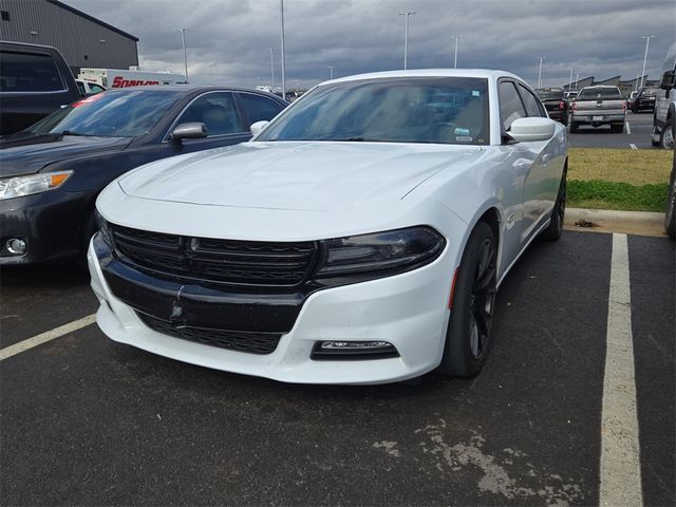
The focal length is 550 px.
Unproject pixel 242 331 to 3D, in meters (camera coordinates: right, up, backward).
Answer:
(-0.37, -0.30, -2.14)

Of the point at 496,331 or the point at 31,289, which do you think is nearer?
the point at 496,331

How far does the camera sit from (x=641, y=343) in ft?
9.77

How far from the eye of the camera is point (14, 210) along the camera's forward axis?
3.60 metres

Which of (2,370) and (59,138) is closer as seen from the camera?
(2,370)

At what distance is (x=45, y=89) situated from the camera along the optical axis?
275 inches

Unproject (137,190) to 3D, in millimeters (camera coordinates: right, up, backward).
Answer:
(-972, 305, -2652)

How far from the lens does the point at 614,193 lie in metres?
6.28

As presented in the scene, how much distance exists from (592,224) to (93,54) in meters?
52.7

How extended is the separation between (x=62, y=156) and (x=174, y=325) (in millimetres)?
2275

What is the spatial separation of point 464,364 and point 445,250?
0.59 metres

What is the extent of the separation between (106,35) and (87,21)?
11.2 feet

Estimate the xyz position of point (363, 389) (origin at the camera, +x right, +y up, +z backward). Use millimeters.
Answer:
(118, -620, -2494)

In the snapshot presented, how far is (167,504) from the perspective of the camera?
6.04 ft

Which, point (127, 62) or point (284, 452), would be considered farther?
point (127, 62)

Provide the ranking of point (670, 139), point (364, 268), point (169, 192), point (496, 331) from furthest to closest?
point (670, 139) > point (496, 331) > point (169, 192) > point (364, 268)

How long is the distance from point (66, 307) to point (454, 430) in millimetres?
2728

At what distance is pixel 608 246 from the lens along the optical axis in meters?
4.91

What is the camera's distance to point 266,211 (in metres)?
2.12

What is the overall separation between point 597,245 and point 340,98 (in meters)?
2.82

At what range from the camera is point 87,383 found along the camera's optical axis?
262 centimetres

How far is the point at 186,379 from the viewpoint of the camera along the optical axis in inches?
103

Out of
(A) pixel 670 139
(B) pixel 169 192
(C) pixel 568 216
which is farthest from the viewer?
(A) pixel 670 139
